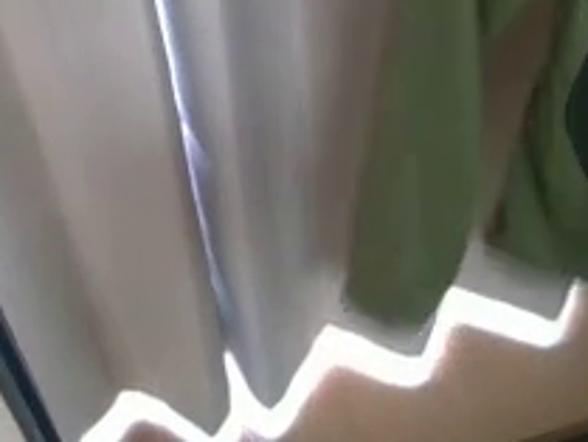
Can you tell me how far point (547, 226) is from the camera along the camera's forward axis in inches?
25.28

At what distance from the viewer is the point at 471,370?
119.3 centimetres

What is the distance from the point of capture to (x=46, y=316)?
0.920m

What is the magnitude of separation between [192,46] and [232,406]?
59.1 cm

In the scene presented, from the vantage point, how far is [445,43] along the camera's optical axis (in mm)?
528

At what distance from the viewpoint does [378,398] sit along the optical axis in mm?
1177

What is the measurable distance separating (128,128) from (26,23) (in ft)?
0.432

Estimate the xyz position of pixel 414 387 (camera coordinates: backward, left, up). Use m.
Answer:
(-1.184, -0.141, -0.199)

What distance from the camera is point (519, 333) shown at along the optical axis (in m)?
1.210

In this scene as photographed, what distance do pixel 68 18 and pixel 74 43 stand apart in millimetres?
24

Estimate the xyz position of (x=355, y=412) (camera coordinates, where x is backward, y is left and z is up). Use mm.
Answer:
(-1169, -68, -228)

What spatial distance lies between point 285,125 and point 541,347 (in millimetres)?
575

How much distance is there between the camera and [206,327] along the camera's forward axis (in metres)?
0.991

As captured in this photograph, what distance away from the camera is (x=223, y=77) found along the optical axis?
701 millimetres

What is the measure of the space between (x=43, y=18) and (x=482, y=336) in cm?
76.5

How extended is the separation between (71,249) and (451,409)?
52.8cm

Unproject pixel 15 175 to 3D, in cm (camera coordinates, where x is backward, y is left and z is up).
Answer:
(-76.1, 23.9, 3.9)

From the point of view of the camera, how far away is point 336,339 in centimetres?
117.3
